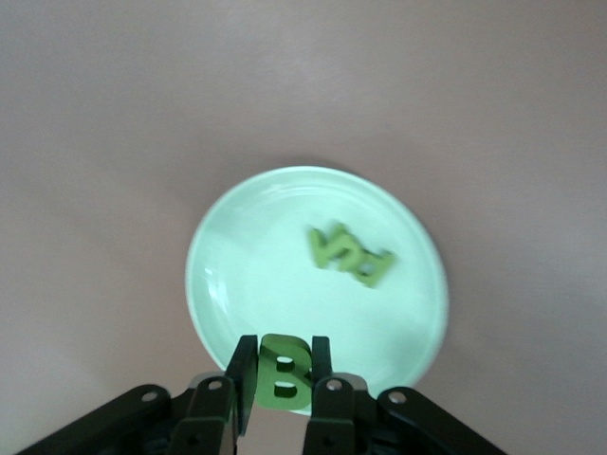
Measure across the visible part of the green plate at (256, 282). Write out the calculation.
Physical span ≈ 19.8 cm
Edge pixels: (188, 252), (447, 299)
Apparent span = sqrt((447 - 188)^2 + (299 - 252)^2) = 263 px
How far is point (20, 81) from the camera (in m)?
0.334
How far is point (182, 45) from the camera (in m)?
0.293
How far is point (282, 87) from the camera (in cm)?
28.1
